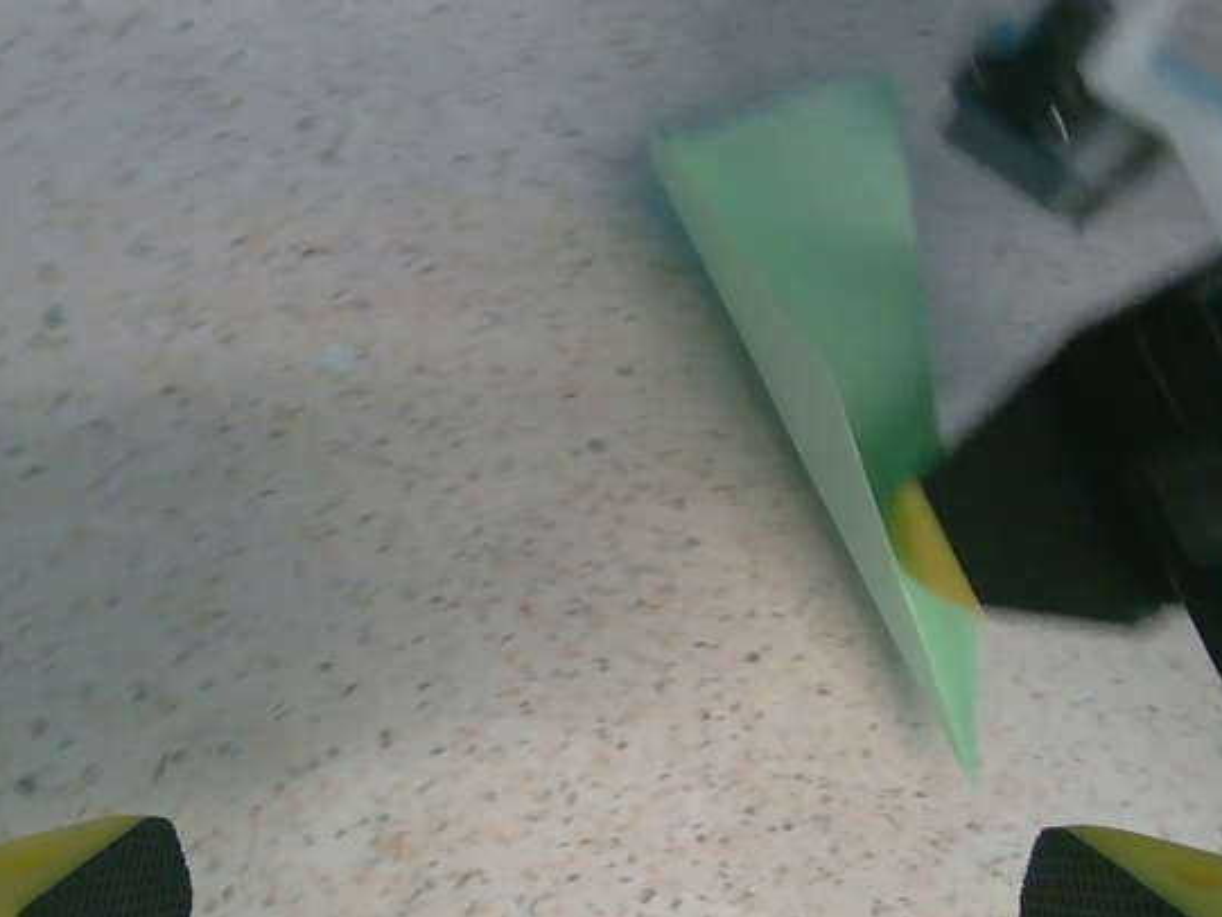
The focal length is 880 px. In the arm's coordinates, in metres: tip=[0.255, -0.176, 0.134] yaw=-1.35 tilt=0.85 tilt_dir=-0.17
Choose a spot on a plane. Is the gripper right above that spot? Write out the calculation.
Plane: pixel (830, 272)
Spot straight below the gripper: (392, 830)
Error right in the image ≈ 0.102 m
Error up in the image ≈ 0.149 m
Image right, in the arm's axes = (cos(yaw), sin(yaw)) = (cos(-1.35), sin(-1.35)) = (0.219, -0.976)
Image up, in the arm's axes = (-sin(yaw), cos(yaw)) = (0.976, 0.219)
Move = error right × image right + error up × image up = 0.102 × (0.219, -0.976) + 0.149 × (0.976, 0.219) = (0.168, -0.067) m
Goal = tip + move = (0.255, -0.176) + (0.168, -0.067) = (0.423, -0.243) m
Distance to move = √(0.168² + (-0.067)²) = 0.181 m
Lined up (within 0.02 m)? 0.181 ≥ 0.02, so no
